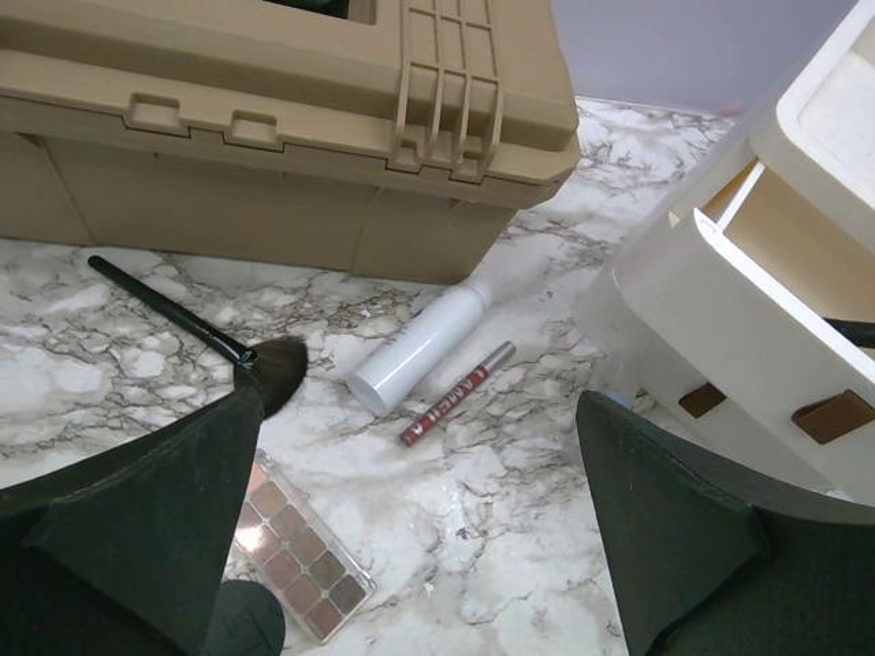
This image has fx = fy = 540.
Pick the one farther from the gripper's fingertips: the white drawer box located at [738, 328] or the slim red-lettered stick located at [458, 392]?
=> slim red-lettered stick
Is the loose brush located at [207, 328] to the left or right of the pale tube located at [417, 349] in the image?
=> left
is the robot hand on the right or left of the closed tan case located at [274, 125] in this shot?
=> right
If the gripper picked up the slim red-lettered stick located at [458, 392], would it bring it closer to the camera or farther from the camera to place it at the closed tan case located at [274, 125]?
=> closer
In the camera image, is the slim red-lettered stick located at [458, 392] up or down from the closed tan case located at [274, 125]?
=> down
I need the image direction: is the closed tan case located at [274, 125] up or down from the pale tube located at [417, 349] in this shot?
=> up
